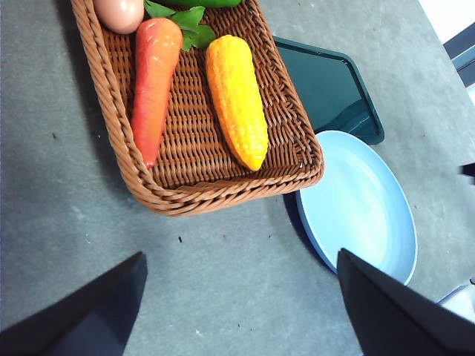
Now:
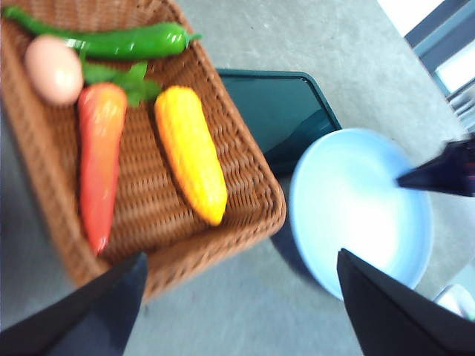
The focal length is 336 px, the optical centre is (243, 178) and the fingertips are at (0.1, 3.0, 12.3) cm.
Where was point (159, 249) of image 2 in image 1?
[198, 185]
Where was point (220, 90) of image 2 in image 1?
[271, 46]
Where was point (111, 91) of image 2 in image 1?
[170, 25]
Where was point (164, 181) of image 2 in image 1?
[207, 125]
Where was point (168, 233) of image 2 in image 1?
[207, 174]
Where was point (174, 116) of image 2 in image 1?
[226, 60]
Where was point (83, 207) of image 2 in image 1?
[134, 128]
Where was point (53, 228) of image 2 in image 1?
[110, 130]
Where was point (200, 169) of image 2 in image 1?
[246, 115]
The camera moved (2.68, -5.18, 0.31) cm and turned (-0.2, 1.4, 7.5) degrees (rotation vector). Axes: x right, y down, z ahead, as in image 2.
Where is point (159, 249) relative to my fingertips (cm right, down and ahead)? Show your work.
Same point in image 1: (198, 185)
Lens distortion: small
With the camera's turn undone = (198, 185) rotated by (0.2, -1.4, -7.5) degrees = (191, 190)
Shift in y = 190 - 249 = -59 px
Pixels from centre = 190 - 178 = 12 px
Depth = (focal length * move down - pixels from centre * move ahead) / shift = (336 * (-5.18) - 12 * 0.31) / (-59) = (-1740.48 - 3.72) / (-59) = -1744.2 / (-59) = 29.6 cm
Right of the camera = (x - centre x) * depth / focal length = (159 - 243) * 29.6 / 336 = -7.4 cm
Down from the camera = (y - centre y) * depth / focal length = (249 - 178) * 29.6 / 336 = 6.3 cm
From the fingertips = (right, down, depth) - fingertips = (-7.4, 6.3, 29.6) - (0.1, 3.0, 12.3) = (-7.5, 3.3, 17.3) cm
Would closing now pinch that exact spot? no
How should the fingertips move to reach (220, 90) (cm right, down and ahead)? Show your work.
Same point in image 1: (271, 46)
Lens distortion: small
With the camera's turn undone = (271, 46) rotated by (0.2, -1.4, -7.5) degrees = (245, 43)
Shift in y = 43 - 90 = -47 px
Pixels from centre = 43 - 178 = -135 px
Depth = (focal length * move down - pixels from centre * move ahead) / shift = (336 * (-5.18) - (-135) * 0.31) / (-47) = (-1740.48 - (-41.85)) / (-47) = -1698.63 / (-47) = 36.1 cm
Right of the camera = (x - centre x) * depth / focal length = (220 - 243) * 36.1 / 336 = -2.5 cm
Down from the camera = (y - centre y) * depth / focal length = (90 - 178) * 36.1 / 336 = -9.5 cm
From the fingertips = (right, down, depth) - fingertips = (-2.5, -9.5, 36.1) - (0.1, 3.0, 12.3) = (-2.6, -12.5, 23.8) cm
Would closing now pinch that exact spot? no
